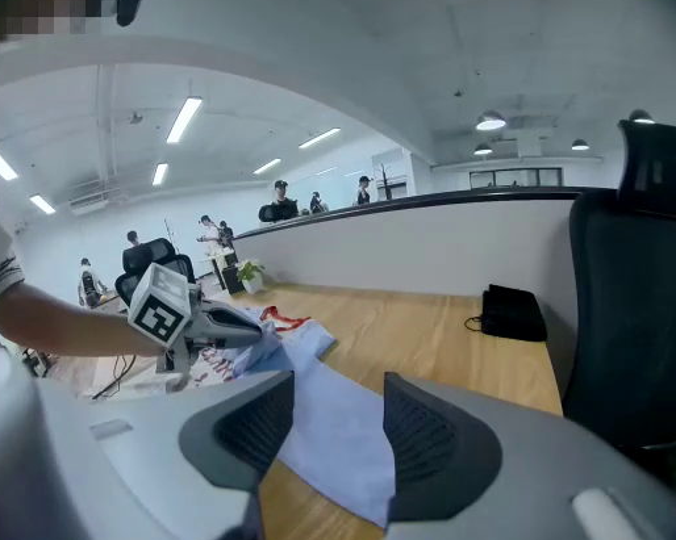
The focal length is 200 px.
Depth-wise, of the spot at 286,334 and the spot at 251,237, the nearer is the spot at 286,334.
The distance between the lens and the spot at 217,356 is 15.9 in.
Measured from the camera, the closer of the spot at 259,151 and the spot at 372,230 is the spot at 372,230.
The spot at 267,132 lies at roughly 172.9 in from the camera.
